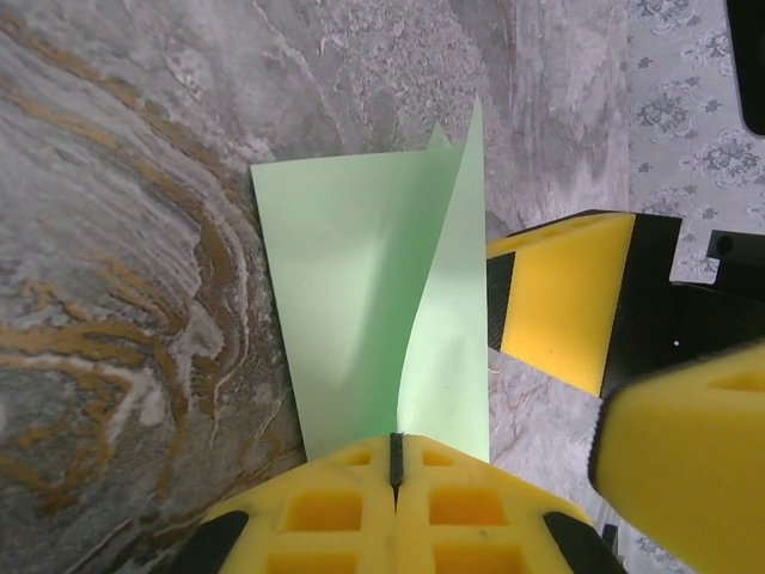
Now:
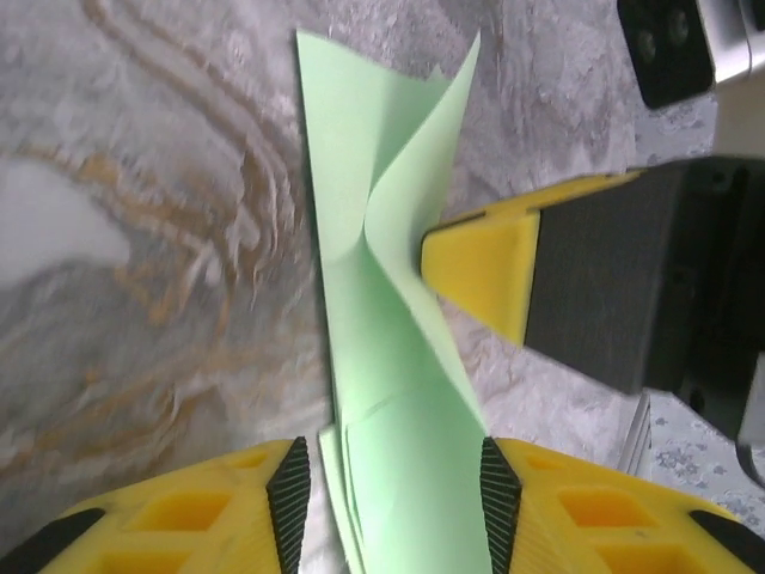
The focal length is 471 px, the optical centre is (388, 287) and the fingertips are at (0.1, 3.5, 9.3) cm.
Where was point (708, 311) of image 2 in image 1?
out of view
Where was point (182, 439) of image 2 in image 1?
out of view
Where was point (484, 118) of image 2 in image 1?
[496, 142]
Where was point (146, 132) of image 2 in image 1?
[38, 218]
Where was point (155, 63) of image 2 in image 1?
[54, 107]
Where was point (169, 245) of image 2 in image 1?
[78, 389]
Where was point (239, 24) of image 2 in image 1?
[193, 40]
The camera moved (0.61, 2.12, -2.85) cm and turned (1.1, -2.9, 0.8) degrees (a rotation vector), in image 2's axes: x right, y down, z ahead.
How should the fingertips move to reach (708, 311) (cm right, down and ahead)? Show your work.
Match in image 1: out of view, so can't triangulate
Depth ≈ 12.0 cm
Right of the camera = (x - centre x) * depth / focal length = (708 - 388) * 12.0 / 471 = 8.2 cm
Down from the camera = (y - centre y) * depth / focal length = (311 - 287) * 12.0 / 471 = 0.6 cm
Offset = (right, down, depth) - fingertips = (8.2, 0.6, 12.0) - (0.1, 3.5, 9.3) = (8.1, -2.9, 2.7) cm
Would the fingertips close on that exact spot? no
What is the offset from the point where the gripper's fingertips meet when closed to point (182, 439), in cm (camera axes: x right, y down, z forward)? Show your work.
Match in image 1: out of view, so can't triangulate
Depth ≈ 8.7 cm
Right of the camera = (x - centre x) * depth / focal length = (182 - 388) * 8.7 / 471 = -3.8 cm
Down from the camera = (y - centre y) * depth / focal length = (439 - 287) * 8.7 / 471 = 2.8 cm
Offset = (right, down, depth) - fingertips = (-3.8, 2.8, 8.7) - (0.1, 3.5, 9.3) = (-3.9, -0.7, -0.6) cm
Would the fingertips close on that exact spot? maybe
